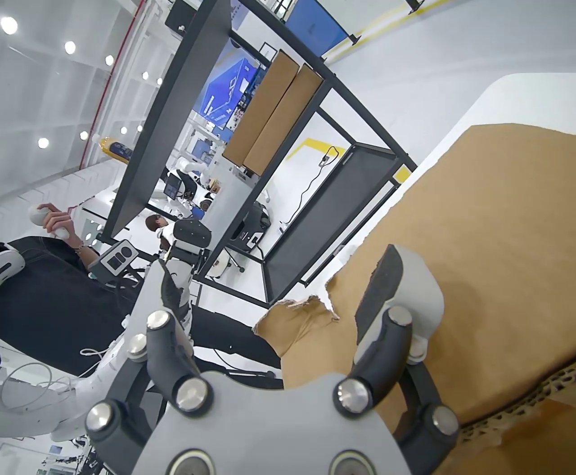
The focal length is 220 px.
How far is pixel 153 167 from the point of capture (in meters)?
0.662

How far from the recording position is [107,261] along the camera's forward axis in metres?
0.310

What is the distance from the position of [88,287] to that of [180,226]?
52.7cm

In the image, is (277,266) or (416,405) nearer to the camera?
(416,405)

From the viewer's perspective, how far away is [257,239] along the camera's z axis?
217.3 cm

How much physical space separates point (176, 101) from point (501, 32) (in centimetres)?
175.1

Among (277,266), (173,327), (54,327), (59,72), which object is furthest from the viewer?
(59,72)

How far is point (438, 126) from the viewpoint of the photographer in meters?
1.156

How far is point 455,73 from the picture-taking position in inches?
47.50

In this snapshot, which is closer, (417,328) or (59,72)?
(417,328)

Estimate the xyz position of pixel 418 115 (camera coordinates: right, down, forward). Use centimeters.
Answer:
(83.2, -74.3, 130.5)

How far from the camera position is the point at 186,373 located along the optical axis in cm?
6.8

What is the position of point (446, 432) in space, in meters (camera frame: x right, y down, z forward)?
(0.050, 0.061, 0.063)

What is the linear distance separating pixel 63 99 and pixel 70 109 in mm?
256

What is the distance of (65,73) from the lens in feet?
10.666

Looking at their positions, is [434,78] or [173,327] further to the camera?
[434,78]

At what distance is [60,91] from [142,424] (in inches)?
218.54

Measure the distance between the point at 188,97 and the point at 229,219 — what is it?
0.379 meters

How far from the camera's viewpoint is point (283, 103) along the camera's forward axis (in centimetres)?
54.5

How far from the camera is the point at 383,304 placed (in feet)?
0.277

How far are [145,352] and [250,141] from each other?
0.585m

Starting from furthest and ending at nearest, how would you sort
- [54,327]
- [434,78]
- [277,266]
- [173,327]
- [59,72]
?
[59,72] → [434,78] → [277,266] → [54,327] → [173,327]

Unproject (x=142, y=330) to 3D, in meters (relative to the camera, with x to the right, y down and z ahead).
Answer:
(-0.056, 0.037, 0.086)
